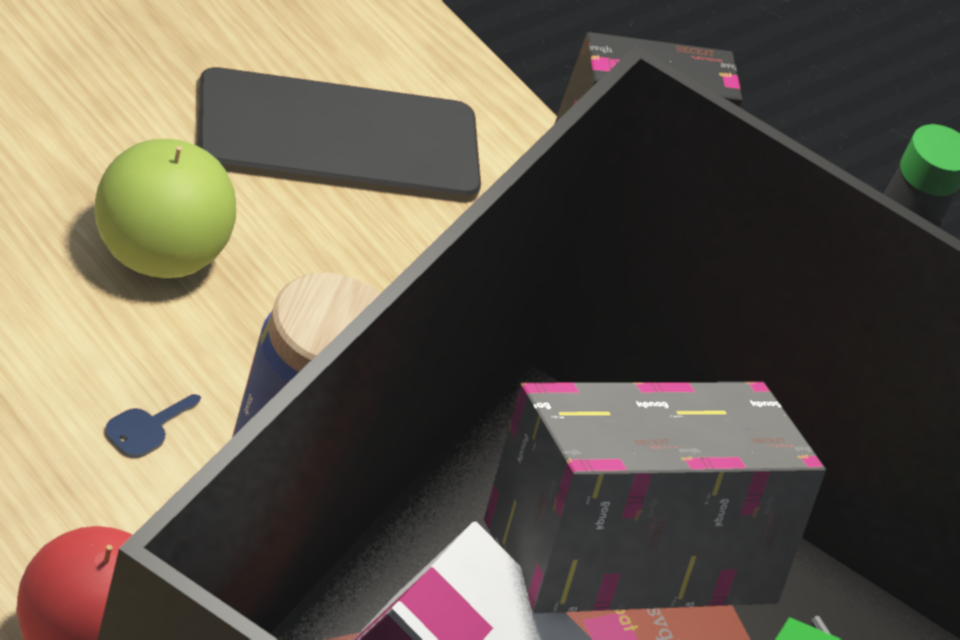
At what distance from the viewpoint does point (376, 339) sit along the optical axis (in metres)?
1.10

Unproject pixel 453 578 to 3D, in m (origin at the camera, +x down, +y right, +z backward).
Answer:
(0.110, -0.011, -1.122)

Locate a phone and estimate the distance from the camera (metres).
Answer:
(339, 134), 1.467 metres

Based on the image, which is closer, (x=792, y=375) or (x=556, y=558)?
(x=556, y=558)

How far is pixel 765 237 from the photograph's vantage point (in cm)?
125.8

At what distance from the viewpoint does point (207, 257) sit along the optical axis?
1.35 metres

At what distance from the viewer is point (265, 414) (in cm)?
103.7

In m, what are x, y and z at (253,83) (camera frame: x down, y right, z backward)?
(-0.132, -0.126, -1.478)

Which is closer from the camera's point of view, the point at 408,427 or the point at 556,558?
the point at 556,558

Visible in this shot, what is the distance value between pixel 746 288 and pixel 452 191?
0.23m

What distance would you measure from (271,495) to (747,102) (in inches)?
67.85

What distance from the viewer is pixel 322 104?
1480 millimetres

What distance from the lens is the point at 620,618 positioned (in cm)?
127.3

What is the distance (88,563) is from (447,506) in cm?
21.8

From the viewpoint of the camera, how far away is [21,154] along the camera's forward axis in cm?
140.9

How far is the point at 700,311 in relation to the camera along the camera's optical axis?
4.288 feet

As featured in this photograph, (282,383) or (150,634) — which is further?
(282,383)

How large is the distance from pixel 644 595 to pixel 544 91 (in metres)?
1.58
